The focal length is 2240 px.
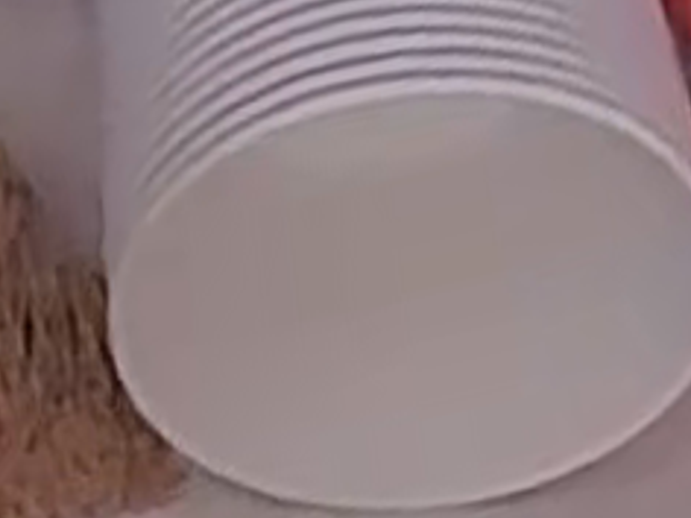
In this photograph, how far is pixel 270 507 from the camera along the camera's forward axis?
65.4 centimetres

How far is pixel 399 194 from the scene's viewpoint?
70.9 centimetres

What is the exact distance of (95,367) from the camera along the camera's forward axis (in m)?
0.650

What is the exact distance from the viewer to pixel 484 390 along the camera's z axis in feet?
2.268

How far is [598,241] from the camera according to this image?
709 mm

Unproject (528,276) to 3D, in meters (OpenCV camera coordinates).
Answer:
(0.057, 0.006, 0.704)

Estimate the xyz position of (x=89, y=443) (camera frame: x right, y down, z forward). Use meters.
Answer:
(-0.074, 0.053, 0.646)

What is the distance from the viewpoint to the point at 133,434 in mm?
651

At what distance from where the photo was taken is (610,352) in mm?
692

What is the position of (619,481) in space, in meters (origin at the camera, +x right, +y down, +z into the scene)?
(0.082, 0.067, 0.680)

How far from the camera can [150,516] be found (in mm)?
648

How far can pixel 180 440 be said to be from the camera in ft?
2.152
